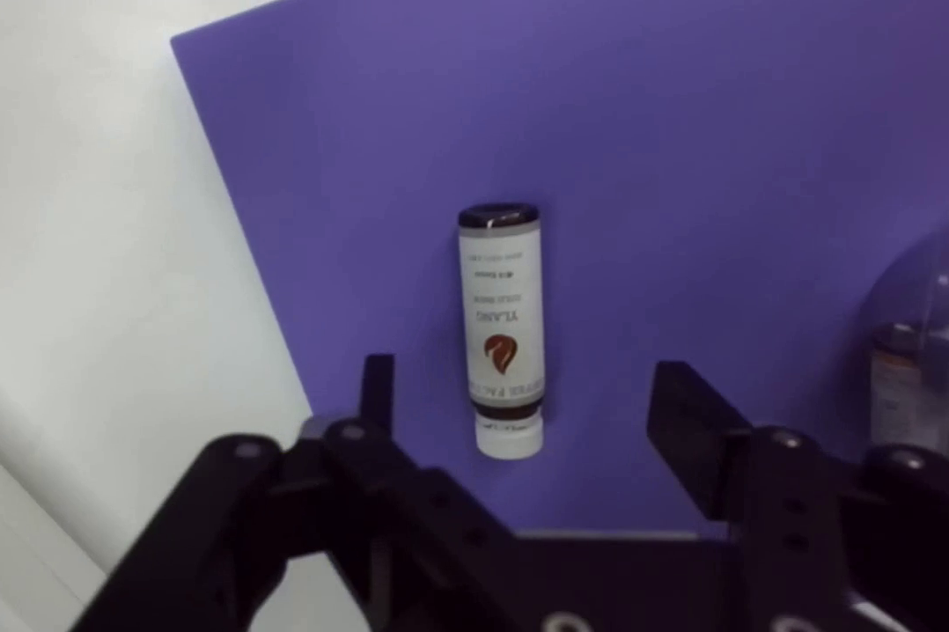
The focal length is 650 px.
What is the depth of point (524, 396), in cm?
20.8
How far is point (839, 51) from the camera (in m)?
0.185
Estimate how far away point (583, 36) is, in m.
0.185
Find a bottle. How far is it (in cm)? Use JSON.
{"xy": [501, 243], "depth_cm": 19.0}
